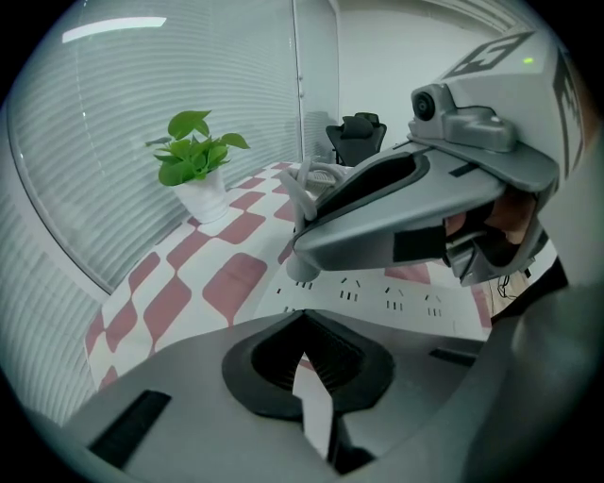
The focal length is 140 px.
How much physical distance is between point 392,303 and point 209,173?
31.4 cm

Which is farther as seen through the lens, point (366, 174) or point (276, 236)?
point (276, 236)

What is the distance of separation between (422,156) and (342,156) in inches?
41.65

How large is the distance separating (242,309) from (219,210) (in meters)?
0.214

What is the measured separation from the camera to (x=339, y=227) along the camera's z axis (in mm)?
66

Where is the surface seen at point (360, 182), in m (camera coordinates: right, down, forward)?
(0.042, -0.043, 0.094)

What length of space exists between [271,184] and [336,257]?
14.72 inches

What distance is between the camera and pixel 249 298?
6.09 inches

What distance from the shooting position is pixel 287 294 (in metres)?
0.126

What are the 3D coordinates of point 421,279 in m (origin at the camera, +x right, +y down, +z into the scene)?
(0.156, 0.050, 0.149)

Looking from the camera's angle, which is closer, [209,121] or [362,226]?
[362,226]

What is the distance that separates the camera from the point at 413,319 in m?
0.095

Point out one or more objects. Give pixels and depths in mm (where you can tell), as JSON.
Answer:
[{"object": "dryer plug", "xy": [299, 274]}, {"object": "white strip", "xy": [396, 303], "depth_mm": 109}]

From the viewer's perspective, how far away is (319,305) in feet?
0.419

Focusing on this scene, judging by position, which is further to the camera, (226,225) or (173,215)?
(173,215)

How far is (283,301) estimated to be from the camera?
122mm

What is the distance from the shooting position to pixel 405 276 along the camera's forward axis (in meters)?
0.155

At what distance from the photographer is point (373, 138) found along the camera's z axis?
101.2cm
